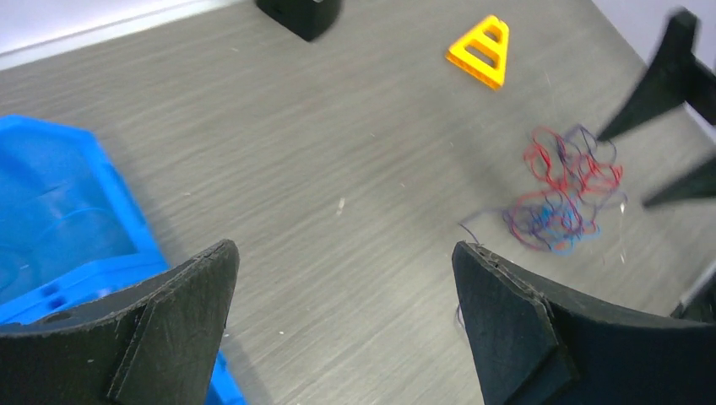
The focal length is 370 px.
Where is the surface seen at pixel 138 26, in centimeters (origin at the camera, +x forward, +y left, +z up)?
(46.6, 28.4, 22.8)

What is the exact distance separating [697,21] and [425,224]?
30.8 centimetres

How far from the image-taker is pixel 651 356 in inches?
2.10

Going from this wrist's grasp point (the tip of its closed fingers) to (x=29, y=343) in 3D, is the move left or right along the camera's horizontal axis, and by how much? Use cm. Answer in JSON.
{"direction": "left", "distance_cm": 4.3}

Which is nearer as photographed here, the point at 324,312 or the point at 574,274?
the point at 324,312

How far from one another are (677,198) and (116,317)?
0.385m

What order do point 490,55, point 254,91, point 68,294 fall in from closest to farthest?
1. point 68,294
2. point 254,91
3. point 490,55

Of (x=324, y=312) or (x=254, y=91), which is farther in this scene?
(x=254, y=91)

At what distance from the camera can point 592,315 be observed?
7.1 cm

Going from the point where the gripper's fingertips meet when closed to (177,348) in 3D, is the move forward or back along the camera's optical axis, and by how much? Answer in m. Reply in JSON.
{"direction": "back", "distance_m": 0.054}

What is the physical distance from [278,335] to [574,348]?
14.16 inches

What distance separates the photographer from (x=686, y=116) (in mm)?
669

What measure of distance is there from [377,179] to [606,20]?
609mm

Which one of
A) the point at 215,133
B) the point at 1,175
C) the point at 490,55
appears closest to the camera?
the point at 1,175

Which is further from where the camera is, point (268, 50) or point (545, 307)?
point (268, 50)

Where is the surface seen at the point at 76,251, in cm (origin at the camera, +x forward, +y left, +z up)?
(36.7, 28.6, -4.9)

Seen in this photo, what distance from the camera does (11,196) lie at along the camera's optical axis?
34.8cm

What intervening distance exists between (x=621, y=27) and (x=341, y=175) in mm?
669

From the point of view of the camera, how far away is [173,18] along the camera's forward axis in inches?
18.93

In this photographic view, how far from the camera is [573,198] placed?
542 mm

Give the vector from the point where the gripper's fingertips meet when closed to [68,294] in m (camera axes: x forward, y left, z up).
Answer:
(0.111, 0.205, -0.047)

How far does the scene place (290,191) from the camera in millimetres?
442

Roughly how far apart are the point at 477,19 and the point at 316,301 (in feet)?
1.752

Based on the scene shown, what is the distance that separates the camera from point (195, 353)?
0.106 m

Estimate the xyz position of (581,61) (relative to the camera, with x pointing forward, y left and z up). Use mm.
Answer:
(648, -400, 255)

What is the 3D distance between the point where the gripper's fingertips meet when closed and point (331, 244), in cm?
28.6

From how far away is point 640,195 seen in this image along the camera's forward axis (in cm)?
57.8
